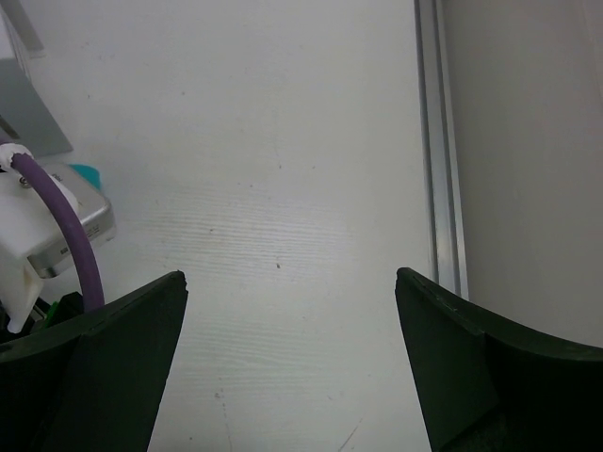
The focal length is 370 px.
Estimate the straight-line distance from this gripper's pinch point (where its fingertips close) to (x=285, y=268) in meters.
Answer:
0.220

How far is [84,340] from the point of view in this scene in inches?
3.20

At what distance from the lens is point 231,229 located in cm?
36.1

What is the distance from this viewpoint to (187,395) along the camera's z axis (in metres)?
0.315

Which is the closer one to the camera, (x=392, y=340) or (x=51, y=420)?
(x=51, y=420)

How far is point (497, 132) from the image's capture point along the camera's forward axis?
0.455m

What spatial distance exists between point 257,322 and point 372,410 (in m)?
0.142

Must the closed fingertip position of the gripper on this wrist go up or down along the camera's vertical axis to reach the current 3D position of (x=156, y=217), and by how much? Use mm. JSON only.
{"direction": "up", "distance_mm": 30}

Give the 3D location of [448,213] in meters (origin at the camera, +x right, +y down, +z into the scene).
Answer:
(0.179, -0.019, 0.455)

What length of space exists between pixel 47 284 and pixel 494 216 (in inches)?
18.40

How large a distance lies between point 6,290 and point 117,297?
5.86 inches

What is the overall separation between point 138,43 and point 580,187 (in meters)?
0.459

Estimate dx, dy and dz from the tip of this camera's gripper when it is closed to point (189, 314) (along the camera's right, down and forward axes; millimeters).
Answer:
(-96, 57, 183)

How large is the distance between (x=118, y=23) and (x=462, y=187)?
442 mm

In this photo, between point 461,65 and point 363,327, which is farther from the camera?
point 461,65

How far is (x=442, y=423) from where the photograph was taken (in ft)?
0.326

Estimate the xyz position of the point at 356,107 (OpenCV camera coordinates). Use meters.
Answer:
(0.063, -0.144, 0.442)

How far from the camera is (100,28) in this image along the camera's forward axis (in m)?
0.371

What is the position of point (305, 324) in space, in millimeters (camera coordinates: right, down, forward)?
(2, 93, 361)

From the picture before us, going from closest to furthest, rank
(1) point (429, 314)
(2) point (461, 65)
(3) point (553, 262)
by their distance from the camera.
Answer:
(1) point (429, 314)
(3) point (553, 262)
(2) point (461, 65)

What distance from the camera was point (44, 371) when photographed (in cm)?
6.8

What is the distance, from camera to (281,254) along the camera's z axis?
14.58 inches

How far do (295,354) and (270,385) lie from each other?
3.5 centimetres

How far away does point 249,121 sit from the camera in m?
0.395

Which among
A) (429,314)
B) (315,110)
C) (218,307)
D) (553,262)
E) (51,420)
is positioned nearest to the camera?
(51,420)

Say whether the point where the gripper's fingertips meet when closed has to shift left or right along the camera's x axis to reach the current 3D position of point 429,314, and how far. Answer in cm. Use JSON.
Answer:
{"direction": "right", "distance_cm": 4.2}

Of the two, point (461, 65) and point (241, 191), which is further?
point (461, 65)
